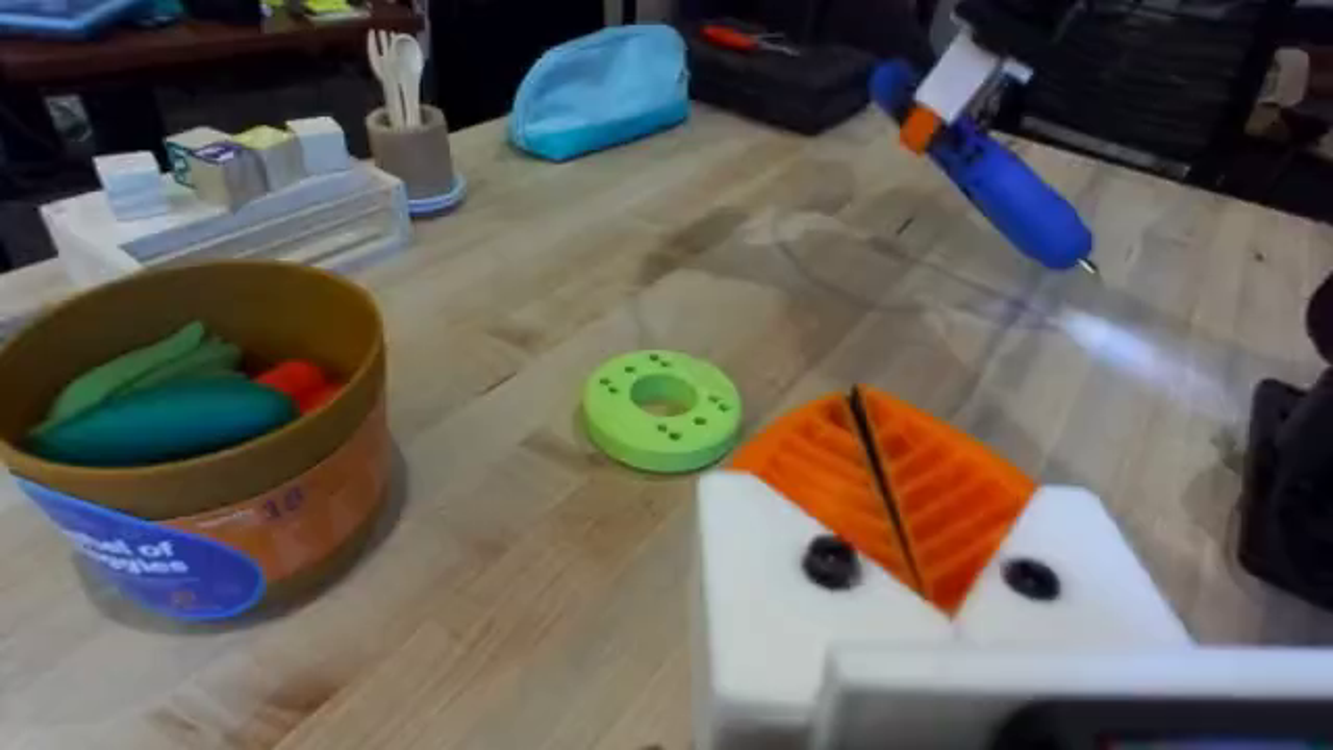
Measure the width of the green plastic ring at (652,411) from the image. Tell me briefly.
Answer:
roughly 3.3 in
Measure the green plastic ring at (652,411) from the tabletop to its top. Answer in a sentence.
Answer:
It stands 0.8 in high.
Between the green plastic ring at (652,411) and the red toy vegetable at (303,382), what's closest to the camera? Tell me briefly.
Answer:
The red toy vegetable.
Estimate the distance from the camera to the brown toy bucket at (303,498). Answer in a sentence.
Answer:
The depth is 11.1 in.
